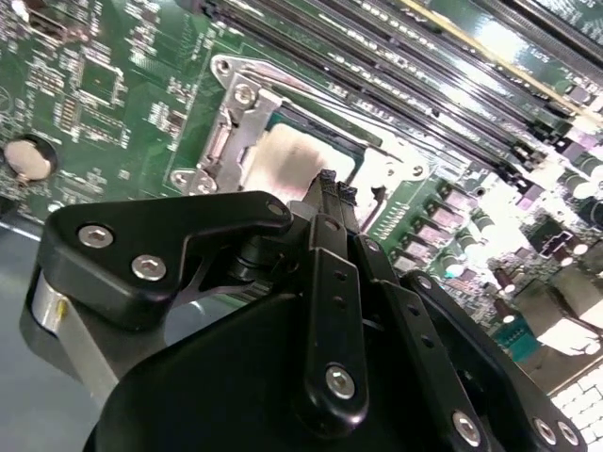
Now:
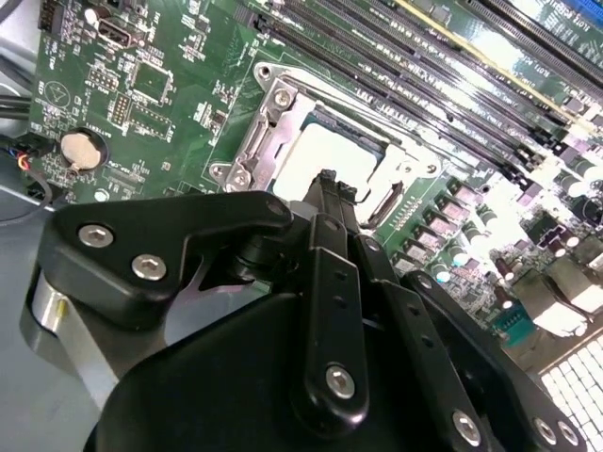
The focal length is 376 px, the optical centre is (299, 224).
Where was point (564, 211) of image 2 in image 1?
[570, 214]
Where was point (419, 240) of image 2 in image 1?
[407, 250]
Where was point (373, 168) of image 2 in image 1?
[351, 171]
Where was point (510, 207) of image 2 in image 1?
[508, 211]
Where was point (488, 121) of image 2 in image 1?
[480, 115]
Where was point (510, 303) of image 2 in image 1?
[511, 317]
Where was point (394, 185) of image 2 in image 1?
[375, 190]
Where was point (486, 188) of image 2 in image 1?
[481, 191]
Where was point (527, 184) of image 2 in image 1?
[526, 185]
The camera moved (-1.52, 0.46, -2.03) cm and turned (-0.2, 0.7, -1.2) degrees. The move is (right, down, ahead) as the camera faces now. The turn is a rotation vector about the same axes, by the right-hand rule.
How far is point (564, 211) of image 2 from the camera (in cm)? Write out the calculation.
In image 1: (570, 214)
Lens distortion: small
Corrected for the turn = (570, 214) rotated by (0.2, -0.7, 1.2) degrees = (563, 218)
Parallax in y = 218 - 211 = 7 px, too small to triangulate
Depth by eye ≈ 19.7 cm
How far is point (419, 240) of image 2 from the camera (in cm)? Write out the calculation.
In image 1: (407, 250)
Lens distortion: small
Corrected for the turn = (407, 250) rotated by (0.2, -0.7, 1.2) degrees = (401, 251)
Parallax in x = 401 - 419 = -18 px
Pixels from centre = 401 - 299 = 102 px
Depth = (focal length * move right - pixels from centre * move ahead) / parallax = (376 * (-1.52) - 102 * (-2.03)) / (-18) = (-571.52 - (-207.06)) / (-18) = -364.46 / (-18) = 20.2 cm
